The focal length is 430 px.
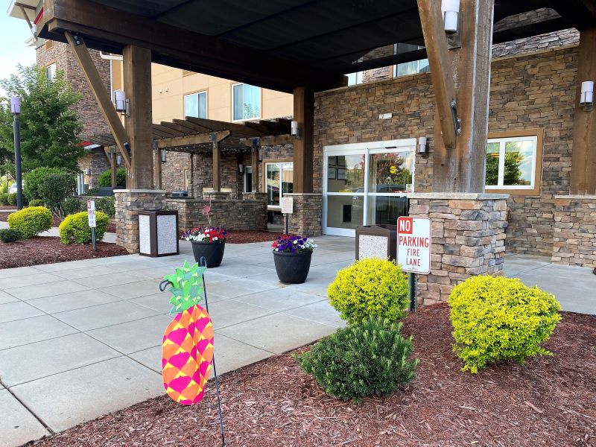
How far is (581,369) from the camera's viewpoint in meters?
3.22

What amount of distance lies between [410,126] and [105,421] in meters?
10.7

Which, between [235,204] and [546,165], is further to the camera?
[235,204]

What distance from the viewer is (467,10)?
4.97m

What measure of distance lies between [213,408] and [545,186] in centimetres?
904

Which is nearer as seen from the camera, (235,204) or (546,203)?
(546,203)

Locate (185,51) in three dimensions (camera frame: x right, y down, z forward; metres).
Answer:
(-2.71, -4.12, 10.31)

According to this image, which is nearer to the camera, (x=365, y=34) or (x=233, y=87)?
(x=365, y=34)

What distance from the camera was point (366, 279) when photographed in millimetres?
3889

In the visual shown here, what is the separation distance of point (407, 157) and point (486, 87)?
6875 millimetres

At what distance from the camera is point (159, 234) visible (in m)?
9.44

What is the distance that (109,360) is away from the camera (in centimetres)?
373

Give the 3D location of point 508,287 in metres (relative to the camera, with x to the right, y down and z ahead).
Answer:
(1.55, 0.47, 3.16)

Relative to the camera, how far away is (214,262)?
8.09m

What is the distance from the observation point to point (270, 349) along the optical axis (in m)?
3.94

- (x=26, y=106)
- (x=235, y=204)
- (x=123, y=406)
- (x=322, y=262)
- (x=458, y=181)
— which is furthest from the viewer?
(x=26, y=106)

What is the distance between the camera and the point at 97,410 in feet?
9.39

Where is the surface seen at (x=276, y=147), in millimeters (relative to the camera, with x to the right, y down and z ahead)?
(-921, -3199, 18000)

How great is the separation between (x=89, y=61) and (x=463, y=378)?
30.3 feet

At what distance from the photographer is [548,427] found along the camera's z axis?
2533 mm

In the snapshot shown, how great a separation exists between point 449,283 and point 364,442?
3.00 m

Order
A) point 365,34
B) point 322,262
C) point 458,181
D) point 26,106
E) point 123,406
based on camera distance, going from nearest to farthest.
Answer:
point 123,406, point 458,181, point 322,262, point 365,34, point 26,106

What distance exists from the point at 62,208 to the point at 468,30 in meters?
14.4
